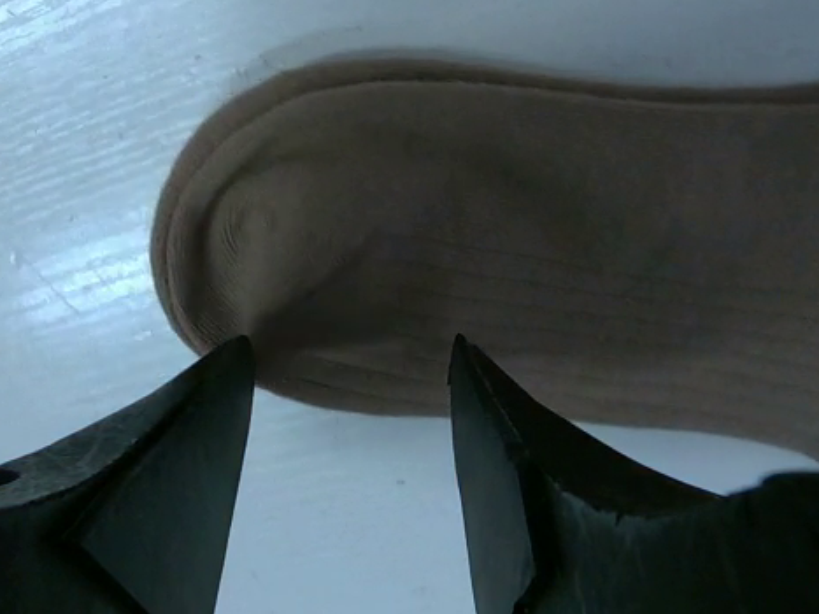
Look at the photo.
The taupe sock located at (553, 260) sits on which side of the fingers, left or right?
From what I can see, right.
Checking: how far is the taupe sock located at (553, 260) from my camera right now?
I'd say 0.14 m.
